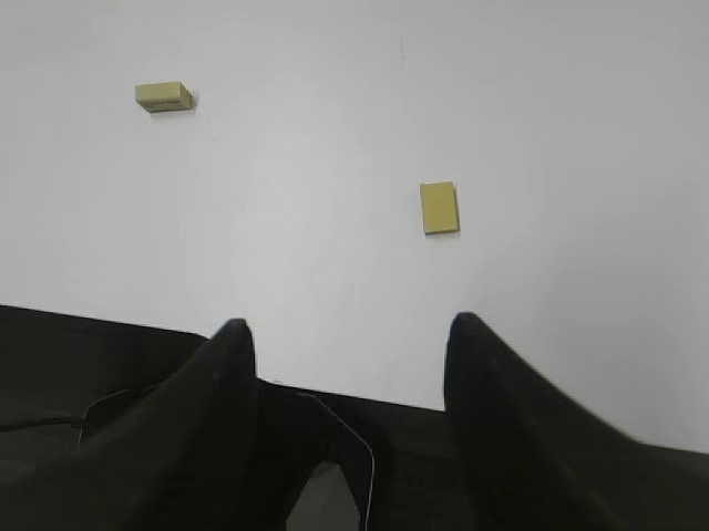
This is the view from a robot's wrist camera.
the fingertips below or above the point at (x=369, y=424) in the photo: above
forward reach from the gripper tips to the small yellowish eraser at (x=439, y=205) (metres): 0.22
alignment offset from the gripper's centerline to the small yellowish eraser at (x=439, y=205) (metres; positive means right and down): +0.06, +0.05
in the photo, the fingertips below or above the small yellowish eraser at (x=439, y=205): below
